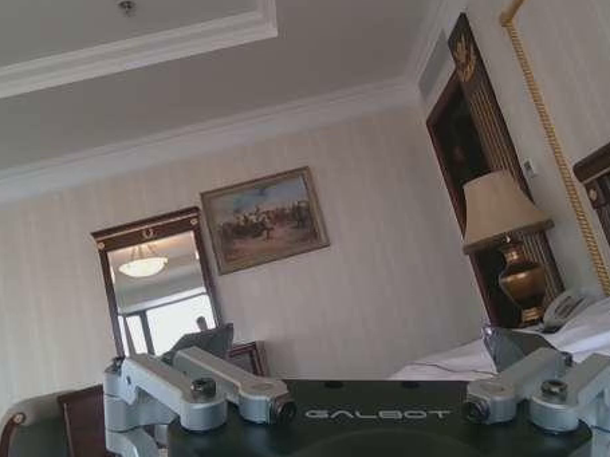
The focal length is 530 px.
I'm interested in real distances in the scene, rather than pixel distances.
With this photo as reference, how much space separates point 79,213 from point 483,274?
2.71 metres

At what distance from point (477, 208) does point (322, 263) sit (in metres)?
1.42

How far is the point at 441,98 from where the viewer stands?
3.21 metres

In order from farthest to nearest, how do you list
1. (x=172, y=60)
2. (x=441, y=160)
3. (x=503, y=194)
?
1. (x=441, y=160)
2. (x=172, y=60)
3. (x=503, y=194)

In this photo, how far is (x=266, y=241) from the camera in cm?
356.5

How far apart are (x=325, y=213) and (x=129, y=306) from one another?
1.41m

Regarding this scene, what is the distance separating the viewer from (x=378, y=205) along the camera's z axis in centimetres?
361.7

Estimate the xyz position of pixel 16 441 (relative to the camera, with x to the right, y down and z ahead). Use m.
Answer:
(-1.427, 1.059, 2.702)

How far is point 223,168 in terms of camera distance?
3.67 meters

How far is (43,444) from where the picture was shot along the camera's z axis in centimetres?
288.6

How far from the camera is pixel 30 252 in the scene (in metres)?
3.56

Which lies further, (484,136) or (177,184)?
(177,184)

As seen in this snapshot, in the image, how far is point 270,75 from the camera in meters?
3.27

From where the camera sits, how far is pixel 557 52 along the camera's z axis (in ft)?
6.39

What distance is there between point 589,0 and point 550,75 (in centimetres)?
38.0

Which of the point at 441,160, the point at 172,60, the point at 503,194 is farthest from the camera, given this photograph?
the point at 441,160

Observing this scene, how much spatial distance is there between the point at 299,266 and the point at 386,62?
148.6 cm

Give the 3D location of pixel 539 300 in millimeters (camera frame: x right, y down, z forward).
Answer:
(1025, 317, 2245)

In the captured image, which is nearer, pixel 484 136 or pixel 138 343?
pixel 484 136

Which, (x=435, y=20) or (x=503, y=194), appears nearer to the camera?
(x=503, y=194)

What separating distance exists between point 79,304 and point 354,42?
2414 mm

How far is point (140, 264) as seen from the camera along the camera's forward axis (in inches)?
138.05

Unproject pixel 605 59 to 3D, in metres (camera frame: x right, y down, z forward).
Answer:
(1.010, -0.569, 1.690)
